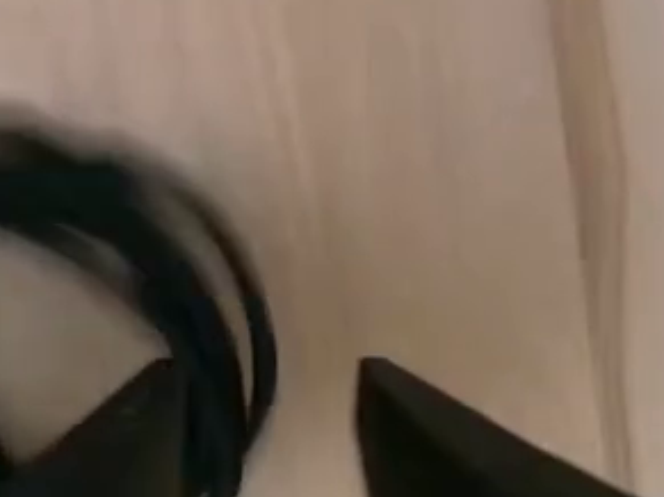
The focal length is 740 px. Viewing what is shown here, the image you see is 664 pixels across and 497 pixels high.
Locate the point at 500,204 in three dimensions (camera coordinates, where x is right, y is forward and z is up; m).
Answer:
(0.029, 0.141, 0.008)

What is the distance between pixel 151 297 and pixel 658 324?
9.1 centimetres

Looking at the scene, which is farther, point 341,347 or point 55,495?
point 341,347

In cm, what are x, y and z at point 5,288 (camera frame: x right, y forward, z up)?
(-6.1, 13.0, -0.7)

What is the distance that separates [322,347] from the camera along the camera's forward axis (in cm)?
13.9

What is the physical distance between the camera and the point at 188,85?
134 millimetres

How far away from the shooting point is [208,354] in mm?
126

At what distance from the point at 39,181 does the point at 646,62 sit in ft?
0.355

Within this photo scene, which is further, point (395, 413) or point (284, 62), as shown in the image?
point (284, 62)

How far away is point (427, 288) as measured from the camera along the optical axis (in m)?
0.140

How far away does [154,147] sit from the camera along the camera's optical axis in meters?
0.134

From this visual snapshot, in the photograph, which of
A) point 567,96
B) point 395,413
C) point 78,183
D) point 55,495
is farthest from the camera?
point 567,96

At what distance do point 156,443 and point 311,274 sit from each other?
0.063m

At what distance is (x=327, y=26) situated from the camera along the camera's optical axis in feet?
0.448

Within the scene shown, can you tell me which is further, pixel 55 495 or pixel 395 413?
pixel 395 413

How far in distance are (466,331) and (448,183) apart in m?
0.027

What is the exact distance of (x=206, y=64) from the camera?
13.4 centimetres

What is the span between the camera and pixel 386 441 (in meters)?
0.092

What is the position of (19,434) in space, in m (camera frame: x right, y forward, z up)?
(-0.059, 0.131, -0.035)

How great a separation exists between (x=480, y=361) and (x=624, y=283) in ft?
0.095

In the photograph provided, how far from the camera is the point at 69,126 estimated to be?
13.2cm

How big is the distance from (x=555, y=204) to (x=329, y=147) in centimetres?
4.2

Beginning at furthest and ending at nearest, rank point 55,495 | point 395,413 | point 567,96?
point 567,96
point 395,413
point 55,495
